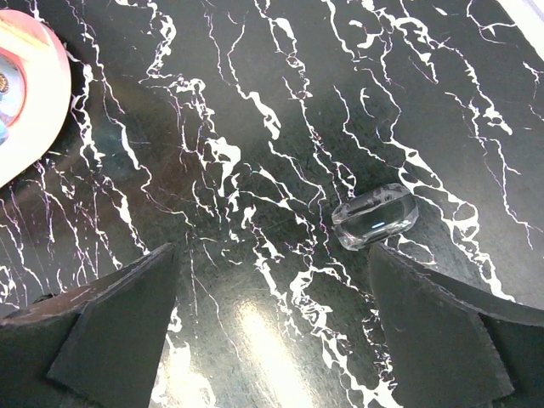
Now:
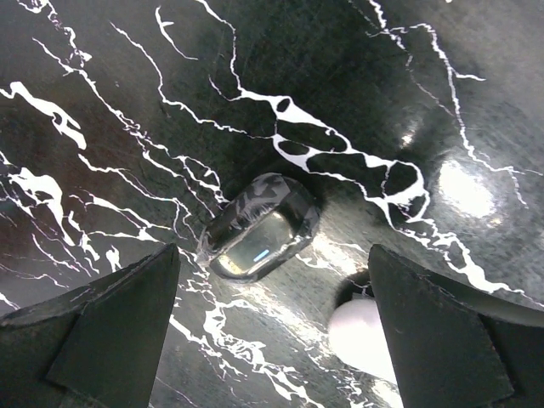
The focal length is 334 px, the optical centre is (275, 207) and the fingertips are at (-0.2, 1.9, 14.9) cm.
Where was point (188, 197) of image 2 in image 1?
[329, 188]
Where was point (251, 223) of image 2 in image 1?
[381, 203]
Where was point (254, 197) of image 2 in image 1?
[388, 189]
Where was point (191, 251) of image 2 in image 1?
[313, 223]
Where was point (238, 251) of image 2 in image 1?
[363, 219]
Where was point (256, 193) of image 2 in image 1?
[390, 188]
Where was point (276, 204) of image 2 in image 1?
[401, 196]
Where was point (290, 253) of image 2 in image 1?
[395, 230]
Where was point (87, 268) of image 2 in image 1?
[222, 215]
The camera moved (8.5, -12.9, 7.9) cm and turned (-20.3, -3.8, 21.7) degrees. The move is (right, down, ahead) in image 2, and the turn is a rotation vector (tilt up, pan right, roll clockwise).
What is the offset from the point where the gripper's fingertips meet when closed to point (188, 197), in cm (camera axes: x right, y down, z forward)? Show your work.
Same point in image 1: (329, 188)
Lens distortion: small
Without the rotation = (329, 188) rotated by (20.3, 3.8, -21.7) degrees = (322, 37)
Shift in y = 37 - 197 = -160 px
Pixels from centre = 37 - 207 = -170 px
Depth = (focal length · move down - pixels from centre · move ahead) / shift = (334 · (-12.9) - (-170) · 7.9) / (-160) = (-4308.6 - (-1343)) / (-160) = -2965.6 / (-160) = 18.5 cm
Right of the camera = (x - centre x) · depth / focal length = (188 - 275) · 18.5 / 334 = -4.8 cm
Down from the camera = (y - centre y) · depth / focal length = (197 - 207) · 18.5 / 334 = -0.6 cm
From the fingertips = (right, down, depth) - fingertips = (-4.8, -0.6, 18.5) - (-0.2, 1.9, 14.9) = (-4.6, -2.5, 3.6) cm
Would the fingertips close on that exact spot? no
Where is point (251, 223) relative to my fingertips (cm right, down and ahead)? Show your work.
Same point in image 1: (381, 203)
Lens distortion: small
Without the rotation = (381, 203) rotated by (20.3, 3.8, -21.7) degrees = (383, 30)
Shift in y = 30 - 223 = -193 px
Pixels from centre = 30 - 207 = -177 px
Depth = (focal length · move down - pixels from centre · move ahead) / shift = (334 · (-12.9) - (-177) · 7.9) / (-193) = (-4308.6 - (-1398.3)) / (-193) = -2910.3 / (-193) = 15.1 cm
Right of the camera = (x - centre x) · depth / focal length = (251 - 275) · 15.1 / 334 = -1.1 cm
Down from the camera = (y - centre y) · depth / focal length = (223 - 207) · 15.1 / 334 = 0.7 cm
From the fingertips = (right, down, depth) - fingertips = (-1.1, 0.7, 15.1) - (-0.2, 1.9, 14.9) = (-0.9, -1.2, 0.2) cm
Would the fingertips close on that exact spot? maybe
